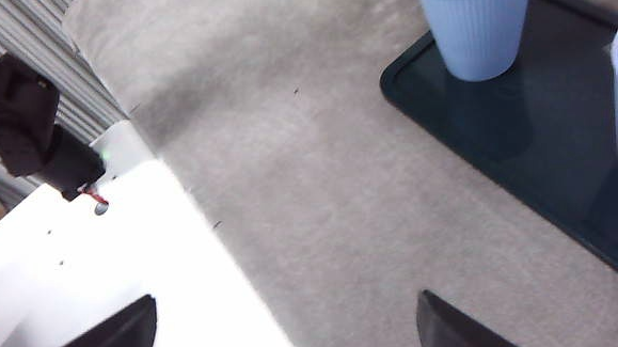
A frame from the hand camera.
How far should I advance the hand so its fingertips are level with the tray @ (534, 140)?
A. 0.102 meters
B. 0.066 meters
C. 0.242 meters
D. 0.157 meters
C.
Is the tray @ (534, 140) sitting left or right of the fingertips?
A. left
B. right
B.
